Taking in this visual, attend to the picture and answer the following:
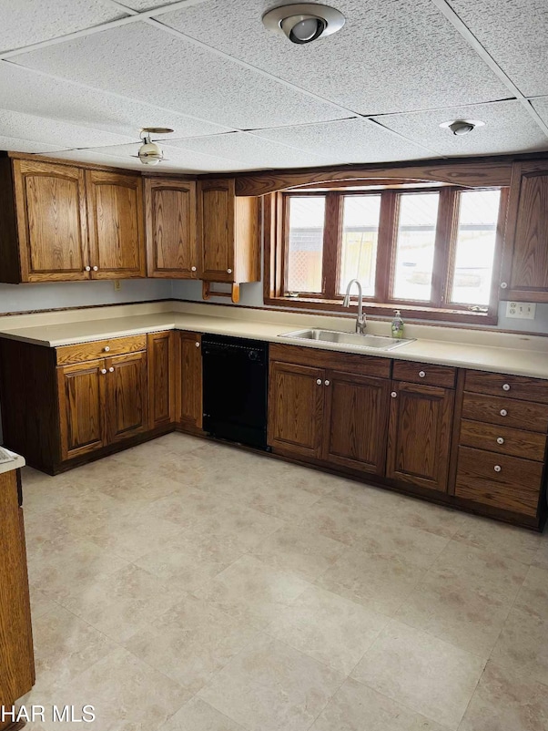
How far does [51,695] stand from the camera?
1.89m

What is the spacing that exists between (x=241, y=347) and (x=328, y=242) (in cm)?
108

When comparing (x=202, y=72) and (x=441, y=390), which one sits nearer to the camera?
(x=202, y=72)

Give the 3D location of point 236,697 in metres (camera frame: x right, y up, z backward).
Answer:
(-0.13, -1.16, -1.90)

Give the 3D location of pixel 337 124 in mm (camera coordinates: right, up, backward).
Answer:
(289, 1101, -2460)

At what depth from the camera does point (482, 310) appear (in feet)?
11.9

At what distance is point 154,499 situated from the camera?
10.9ft

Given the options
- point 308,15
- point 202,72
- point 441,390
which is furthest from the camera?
point 441,390

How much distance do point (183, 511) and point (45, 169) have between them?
7.87 ft

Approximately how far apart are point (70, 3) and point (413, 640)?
94.8 inches

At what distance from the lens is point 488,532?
3.02m

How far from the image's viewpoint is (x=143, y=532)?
2.96m

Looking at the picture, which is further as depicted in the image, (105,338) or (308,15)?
(105,338)

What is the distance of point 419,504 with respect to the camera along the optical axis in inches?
132

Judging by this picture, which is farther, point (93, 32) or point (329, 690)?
point (329, 690)

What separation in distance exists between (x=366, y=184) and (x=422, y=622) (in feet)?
9.19

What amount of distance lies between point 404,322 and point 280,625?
2.32m

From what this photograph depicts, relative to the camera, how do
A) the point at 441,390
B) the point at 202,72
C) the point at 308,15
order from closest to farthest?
the point at 308,15 → the point at 202,72 → the point at 441,390

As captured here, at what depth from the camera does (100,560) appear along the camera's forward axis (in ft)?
8.84

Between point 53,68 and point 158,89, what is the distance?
37cm

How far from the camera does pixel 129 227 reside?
13.8 feet

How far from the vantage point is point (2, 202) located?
3523 mm

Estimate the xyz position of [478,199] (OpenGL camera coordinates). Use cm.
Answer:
(134, 109, -354)
